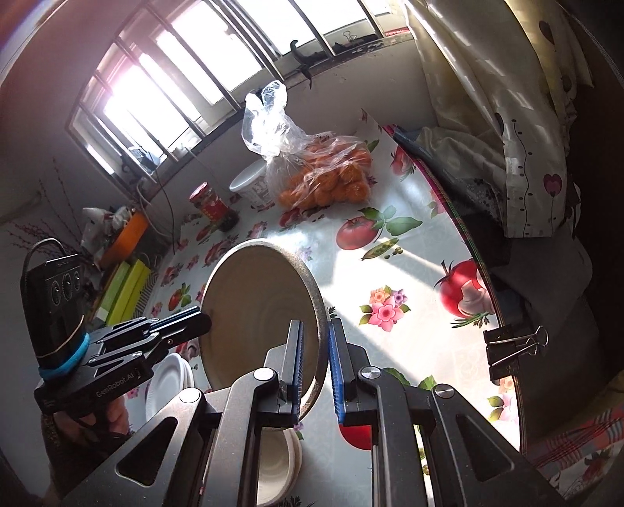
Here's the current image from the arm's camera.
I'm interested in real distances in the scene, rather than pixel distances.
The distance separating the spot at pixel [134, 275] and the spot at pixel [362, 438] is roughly 0.841 m.
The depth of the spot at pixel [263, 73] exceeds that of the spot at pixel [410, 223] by 0.189 m.
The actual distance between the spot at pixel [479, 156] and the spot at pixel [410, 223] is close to 0.272 m.
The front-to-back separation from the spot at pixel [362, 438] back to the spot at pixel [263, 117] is 0.124 m.
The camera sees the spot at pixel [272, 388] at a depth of 0.074 m.
